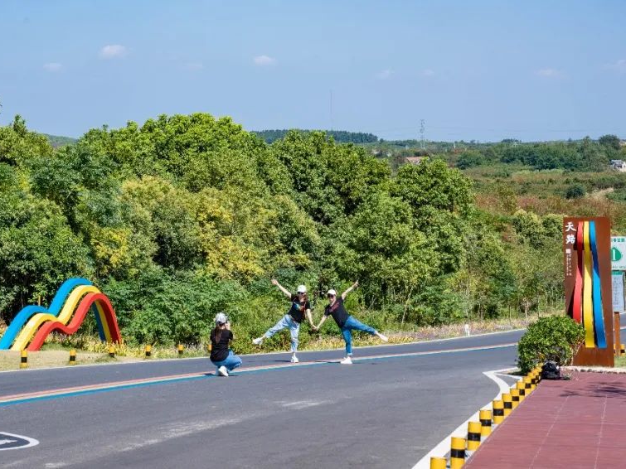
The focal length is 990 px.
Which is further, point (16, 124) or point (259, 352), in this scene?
point (16, 124)

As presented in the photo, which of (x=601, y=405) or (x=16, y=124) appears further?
(x=16, y=124)

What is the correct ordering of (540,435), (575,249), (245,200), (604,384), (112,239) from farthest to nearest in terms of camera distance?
(245,200), (112,239), (575,249), (604,384), (540,435)

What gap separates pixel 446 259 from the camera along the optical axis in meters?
62.9

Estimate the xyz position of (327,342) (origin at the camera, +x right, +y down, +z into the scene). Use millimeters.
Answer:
(603, 4382, 40053)

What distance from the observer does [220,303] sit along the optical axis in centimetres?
3909

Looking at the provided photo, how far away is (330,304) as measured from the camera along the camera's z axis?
943 inches

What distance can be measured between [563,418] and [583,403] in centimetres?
236

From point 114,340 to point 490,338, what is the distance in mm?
21096

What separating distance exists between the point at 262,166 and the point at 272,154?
74.3 inches

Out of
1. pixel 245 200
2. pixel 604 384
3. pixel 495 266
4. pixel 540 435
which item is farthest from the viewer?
pixel 495 266

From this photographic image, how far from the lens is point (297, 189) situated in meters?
71.4

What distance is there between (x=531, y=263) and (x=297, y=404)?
55.7 meters

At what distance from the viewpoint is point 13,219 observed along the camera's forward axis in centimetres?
3944

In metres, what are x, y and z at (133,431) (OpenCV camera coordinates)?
(-2.36, 2.59, 12.94)

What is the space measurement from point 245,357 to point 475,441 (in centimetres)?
1758

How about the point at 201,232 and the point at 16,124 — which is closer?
the point at 201,232

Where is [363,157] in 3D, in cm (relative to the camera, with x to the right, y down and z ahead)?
(397, -609, 7773)

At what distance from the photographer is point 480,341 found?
45550mm

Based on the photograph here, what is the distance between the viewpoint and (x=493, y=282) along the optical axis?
66211mm

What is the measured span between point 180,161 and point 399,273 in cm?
2509

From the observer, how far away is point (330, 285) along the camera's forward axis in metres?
56.3

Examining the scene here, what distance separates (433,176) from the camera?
72.3 m
